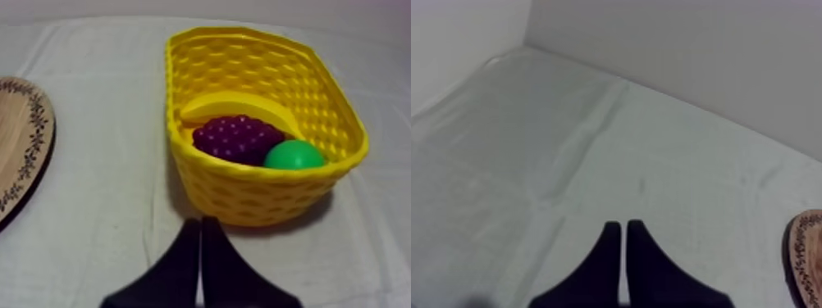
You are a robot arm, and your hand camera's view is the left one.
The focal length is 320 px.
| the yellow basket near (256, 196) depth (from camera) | 24 centimetres |
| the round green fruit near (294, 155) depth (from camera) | 30 centimetres |
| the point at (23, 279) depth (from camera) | 24 centimetres |
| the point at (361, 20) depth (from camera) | 62 centimetres |
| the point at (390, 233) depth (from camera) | 31 centimetres |
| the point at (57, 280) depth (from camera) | 25 centimetres |
